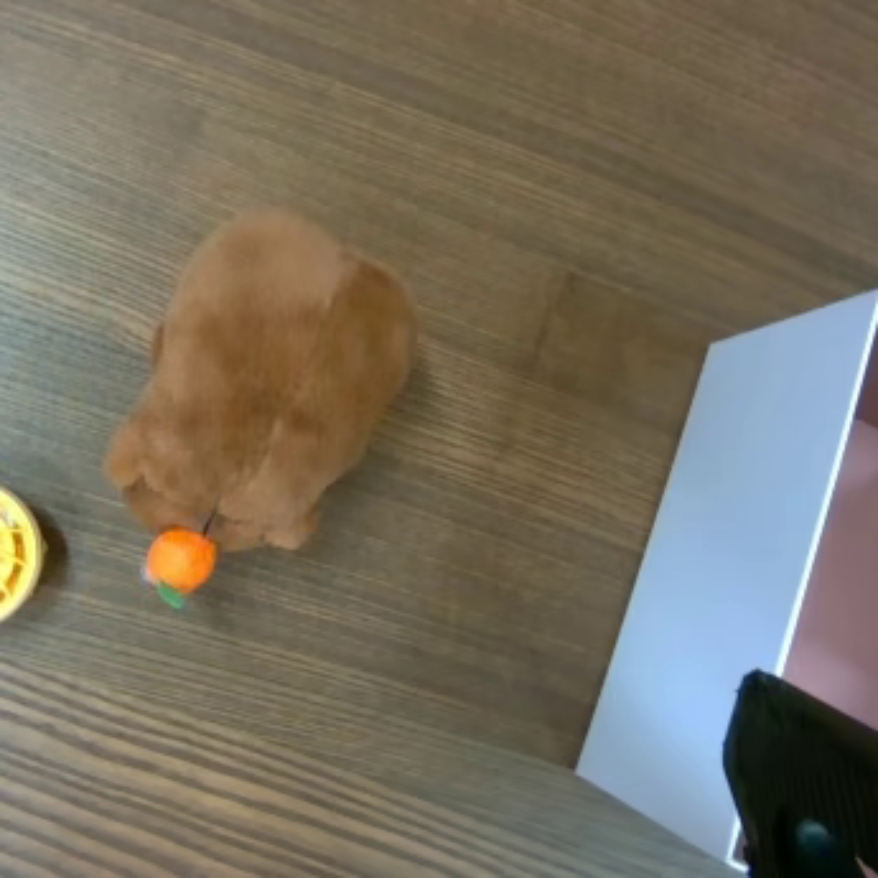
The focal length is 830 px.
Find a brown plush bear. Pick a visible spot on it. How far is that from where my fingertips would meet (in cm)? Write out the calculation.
Where the fingertips would meet: pixel (330, 714), depth: about 9.5 cm
Brown plush bear: pixel (288, 329), depth: about 23.3 cm
Forward = object depth - fingertip depth = 23.3 - 9.5 = 13.8 cm
Right of the fingertips: about -1.3 cm
Down from the fingertips: about -6.0 cm
Distance = sqrt(forward^2 + right^2 + down^2) = sqrt(13.8^2 + (-1.3)^2 + (-6.0)^2) = 15.1 cm
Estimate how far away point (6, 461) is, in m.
0.298
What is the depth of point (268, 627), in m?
0.309
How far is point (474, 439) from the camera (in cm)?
33.3
